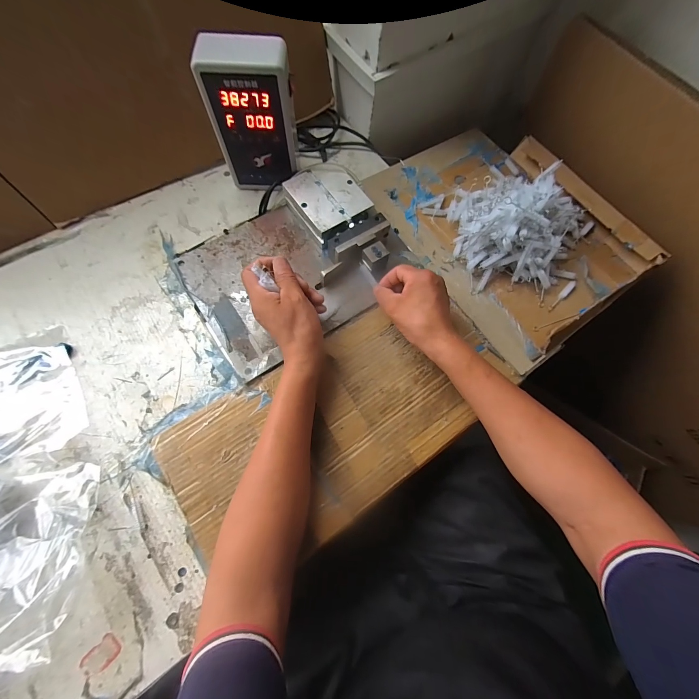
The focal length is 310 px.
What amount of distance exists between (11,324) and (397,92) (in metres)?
0.826

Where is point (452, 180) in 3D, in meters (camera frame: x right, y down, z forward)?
(0.184, -0.302, 0.547)

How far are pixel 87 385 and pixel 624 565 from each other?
59.6cm

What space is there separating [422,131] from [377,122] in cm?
11.1

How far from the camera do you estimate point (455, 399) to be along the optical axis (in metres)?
0.419

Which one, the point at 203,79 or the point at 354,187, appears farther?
the point at 354,187

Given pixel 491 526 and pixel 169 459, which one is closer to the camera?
pixel 169 459

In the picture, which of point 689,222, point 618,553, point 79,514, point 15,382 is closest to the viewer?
point 618,553

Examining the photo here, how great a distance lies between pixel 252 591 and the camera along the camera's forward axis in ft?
0.879

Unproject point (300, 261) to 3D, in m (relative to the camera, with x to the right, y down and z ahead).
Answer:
(-0.076, -0.135, 0.470)

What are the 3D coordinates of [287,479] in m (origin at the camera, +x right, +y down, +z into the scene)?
(-0.065, 0.137, 0.321)

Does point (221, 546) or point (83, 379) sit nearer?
point (221, 546)

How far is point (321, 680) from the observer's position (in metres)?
0.344

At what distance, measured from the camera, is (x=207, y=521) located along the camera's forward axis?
357 mm

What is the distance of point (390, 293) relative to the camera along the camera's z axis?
0.396 meters

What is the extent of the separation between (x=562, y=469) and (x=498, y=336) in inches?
7.96

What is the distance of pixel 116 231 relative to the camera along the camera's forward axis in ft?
1.582

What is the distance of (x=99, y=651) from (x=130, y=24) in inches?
28.65

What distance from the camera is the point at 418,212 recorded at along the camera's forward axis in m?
0.513

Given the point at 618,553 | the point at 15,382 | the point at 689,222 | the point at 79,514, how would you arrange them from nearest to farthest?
the point at 618,553
the point at 79,514
the point at 15,382
the point at 689,222

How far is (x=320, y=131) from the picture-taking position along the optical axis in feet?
1.905

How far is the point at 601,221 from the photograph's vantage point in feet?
1.662

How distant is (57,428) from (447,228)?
0.618 m
